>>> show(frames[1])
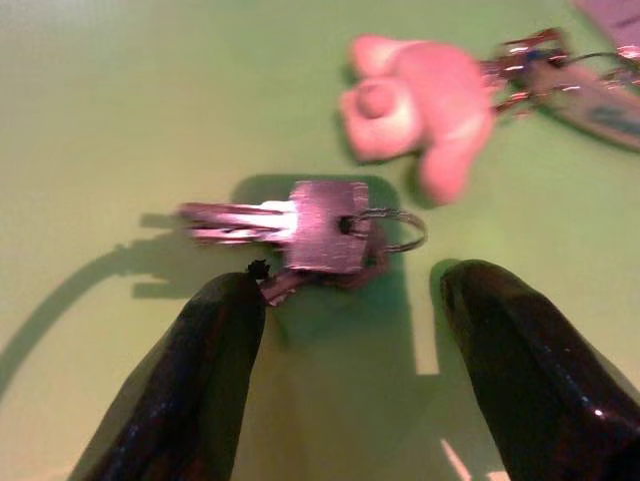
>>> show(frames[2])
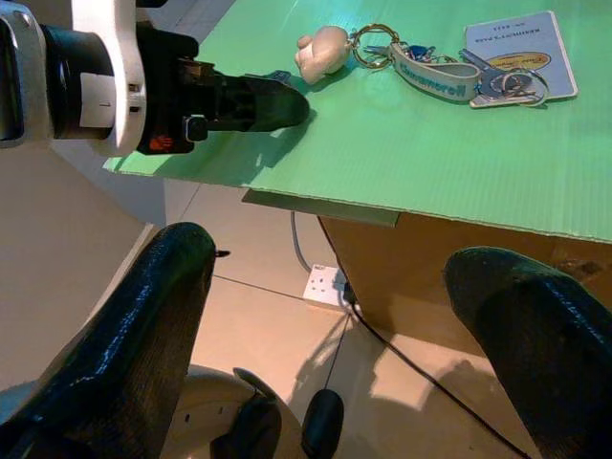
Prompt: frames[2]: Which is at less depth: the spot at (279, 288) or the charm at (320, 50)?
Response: charm at (320, 50)

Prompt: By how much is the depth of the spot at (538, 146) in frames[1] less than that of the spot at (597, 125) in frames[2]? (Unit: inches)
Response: 2.6

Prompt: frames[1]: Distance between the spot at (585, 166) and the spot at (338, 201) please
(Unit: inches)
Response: 3.0

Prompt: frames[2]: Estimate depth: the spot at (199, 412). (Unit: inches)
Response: 12.4

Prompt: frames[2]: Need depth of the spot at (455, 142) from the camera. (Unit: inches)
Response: 8.0

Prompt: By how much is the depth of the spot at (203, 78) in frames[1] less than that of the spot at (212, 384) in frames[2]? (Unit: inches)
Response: 8.5

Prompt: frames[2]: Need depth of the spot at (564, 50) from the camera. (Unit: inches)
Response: 8.5

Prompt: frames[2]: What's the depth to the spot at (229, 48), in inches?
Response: 13.4

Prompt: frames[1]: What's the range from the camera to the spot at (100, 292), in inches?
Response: 4.0

